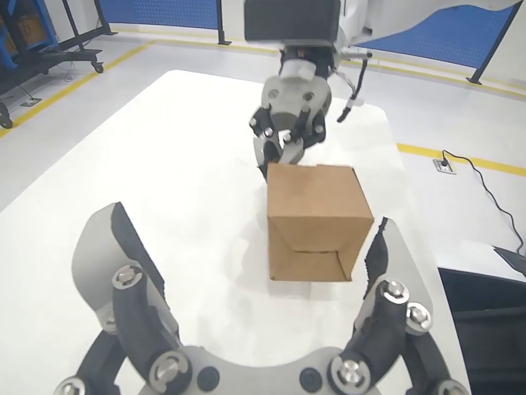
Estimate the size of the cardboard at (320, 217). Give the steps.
Real size ≈ 10.7 cm
Edges: (320, 165), (320, 281)
Apparent size = 281 - 165 = 116 px
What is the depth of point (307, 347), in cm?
23.6
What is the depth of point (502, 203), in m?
1.303
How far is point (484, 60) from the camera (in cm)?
240.7
